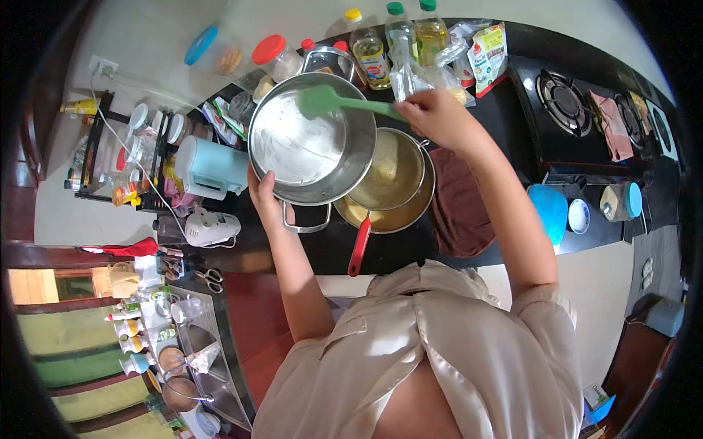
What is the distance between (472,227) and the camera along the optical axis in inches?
20.20

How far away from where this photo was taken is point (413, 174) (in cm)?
46.1

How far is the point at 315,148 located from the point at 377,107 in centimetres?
17.1

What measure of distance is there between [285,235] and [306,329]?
177 mm

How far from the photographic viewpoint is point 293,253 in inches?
14.46

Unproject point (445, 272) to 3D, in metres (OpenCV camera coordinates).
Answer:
(0.190, 0.096, 0.420)

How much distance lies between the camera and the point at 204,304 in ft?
2.709

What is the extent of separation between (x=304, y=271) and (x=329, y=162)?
0.218 meters

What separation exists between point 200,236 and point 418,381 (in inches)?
27.59

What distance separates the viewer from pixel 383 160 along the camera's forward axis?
0.508 metres

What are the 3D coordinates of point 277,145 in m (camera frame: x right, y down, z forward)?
(-0.132, -0.143, 0.377)

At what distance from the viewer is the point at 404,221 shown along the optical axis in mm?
514

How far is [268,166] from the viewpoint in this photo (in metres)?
0.382

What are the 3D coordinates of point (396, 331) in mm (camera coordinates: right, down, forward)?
(49, 116, 222)

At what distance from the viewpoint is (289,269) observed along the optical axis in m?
0.366

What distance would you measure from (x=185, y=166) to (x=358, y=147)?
485mm

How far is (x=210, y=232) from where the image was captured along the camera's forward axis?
0.623 metres
